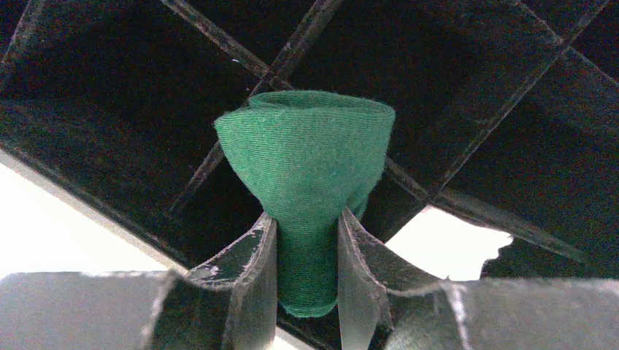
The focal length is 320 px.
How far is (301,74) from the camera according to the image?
17.3cm

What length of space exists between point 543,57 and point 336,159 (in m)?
0.098

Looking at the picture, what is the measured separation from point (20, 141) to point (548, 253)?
0.236 metres

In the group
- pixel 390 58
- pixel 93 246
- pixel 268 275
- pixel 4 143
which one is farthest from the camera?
pixel 93 246

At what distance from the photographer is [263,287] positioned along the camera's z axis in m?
0.079

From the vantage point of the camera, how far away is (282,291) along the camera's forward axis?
119 millimetres

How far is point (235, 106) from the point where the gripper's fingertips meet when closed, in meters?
0.075

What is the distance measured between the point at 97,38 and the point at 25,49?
0.038 m

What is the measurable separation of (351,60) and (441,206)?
9.0 centimetres

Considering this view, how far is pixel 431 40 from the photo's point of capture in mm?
167

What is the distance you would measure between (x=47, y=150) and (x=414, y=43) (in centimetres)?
17.7

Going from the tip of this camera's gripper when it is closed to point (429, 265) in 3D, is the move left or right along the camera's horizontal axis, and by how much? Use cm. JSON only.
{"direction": "right", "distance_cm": 6.0}

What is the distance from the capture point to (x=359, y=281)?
0.232 ft

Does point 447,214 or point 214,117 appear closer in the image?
point 447,214

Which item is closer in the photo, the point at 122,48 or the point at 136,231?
the point at 136,231

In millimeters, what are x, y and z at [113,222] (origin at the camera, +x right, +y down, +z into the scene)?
(-76, 18, 120)

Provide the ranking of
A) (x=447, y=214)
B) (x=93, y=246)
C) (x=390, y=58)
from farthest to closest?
(x=93, y=246) > (x=390, y=58) > (x=447, y=214)

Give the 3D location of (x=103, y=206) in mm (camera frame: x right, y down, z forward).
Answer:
(-81, 12, 120)

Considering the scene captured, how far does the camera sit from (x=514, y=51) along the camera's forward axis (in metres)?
0.138

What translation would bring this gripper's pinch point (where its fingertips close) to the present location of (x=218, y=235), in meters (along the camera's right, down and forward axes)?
(-0.043, 0.012, 0.000)

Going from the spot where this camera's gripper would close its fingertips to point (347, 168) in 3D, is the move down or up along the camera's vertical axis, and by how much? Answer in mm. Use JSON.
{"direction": "up", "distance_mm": 19}

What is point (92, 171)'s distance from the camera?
13.1 centimetres

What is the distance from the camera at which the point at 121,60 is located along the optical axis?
17.1 cm

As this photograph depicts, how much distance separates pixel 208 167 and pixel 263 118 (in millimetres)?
56

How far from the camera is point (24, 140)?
120 millimetres

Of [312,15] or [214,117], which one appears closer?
[312,15]

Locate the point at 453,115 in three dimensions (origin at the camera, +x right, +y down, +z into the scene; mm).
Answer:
(73, -31, 161)
